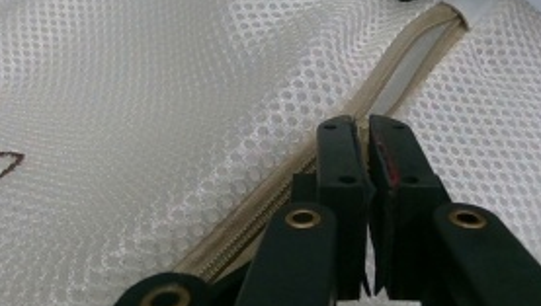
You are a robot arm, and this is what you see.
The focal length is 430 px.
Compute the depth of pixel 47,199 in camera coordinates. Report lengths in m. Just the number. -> 0.145
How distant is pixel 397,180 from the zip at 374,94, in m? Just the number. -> 0.066
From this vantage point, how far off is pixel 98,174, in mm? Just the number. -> 155
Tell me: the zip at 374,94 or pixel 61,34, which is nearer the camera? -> zip at 374,94
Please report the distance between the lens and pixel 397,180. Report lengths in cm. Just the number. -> 7.6
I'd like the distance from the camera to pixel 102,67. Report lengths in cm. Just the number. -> 20.1
